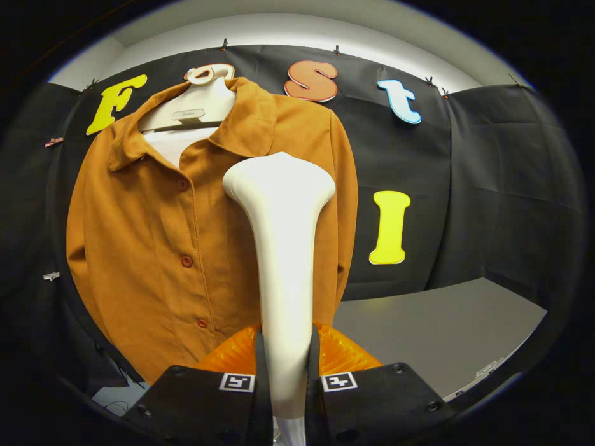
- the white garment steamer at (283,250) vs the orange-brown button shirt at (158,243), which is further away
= orange-brown button shirt
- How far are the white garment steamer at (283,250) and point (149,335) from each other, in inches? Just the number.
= 10.7
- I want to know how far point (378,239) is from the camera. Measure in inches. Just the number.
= 28.3
